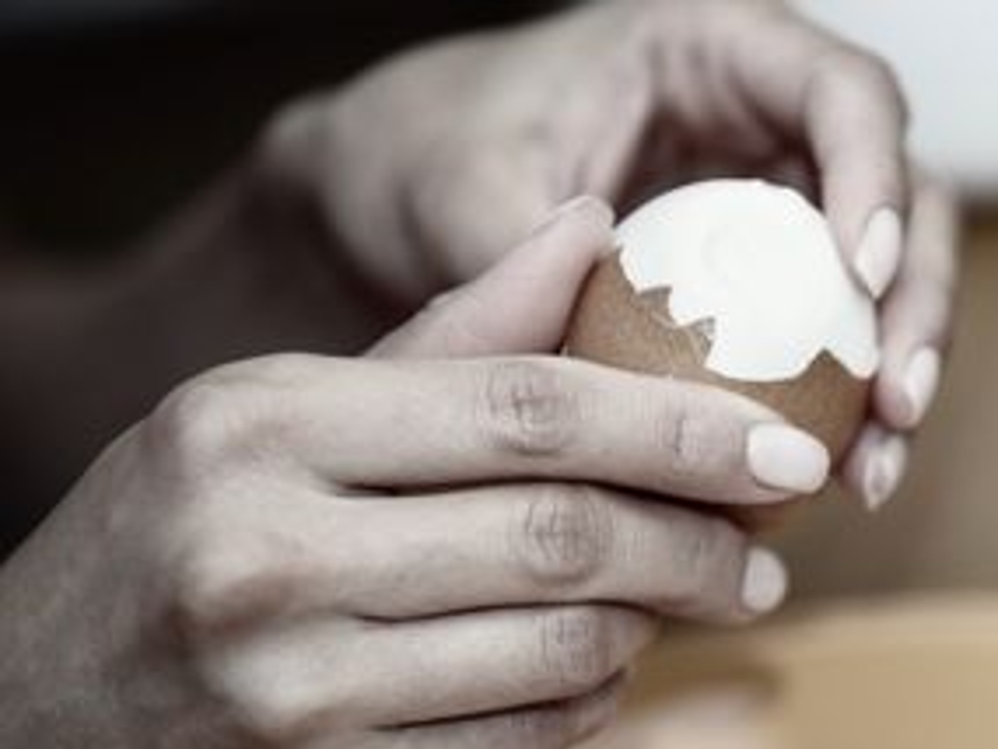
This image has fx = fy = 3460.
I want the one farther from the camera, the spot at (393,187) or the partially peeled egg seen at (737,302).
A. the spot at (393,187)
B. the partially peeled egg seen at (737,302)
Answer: A
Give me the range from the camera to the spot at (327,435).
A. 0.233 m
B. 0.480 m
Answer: B
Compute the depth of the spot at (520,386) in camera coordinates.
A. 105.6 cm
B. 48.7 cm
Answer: B
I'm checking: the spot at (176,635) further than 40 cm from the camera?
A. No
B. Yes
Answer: B
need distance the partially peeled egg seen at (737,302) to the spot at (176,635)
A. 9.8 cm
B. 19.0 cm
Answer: A
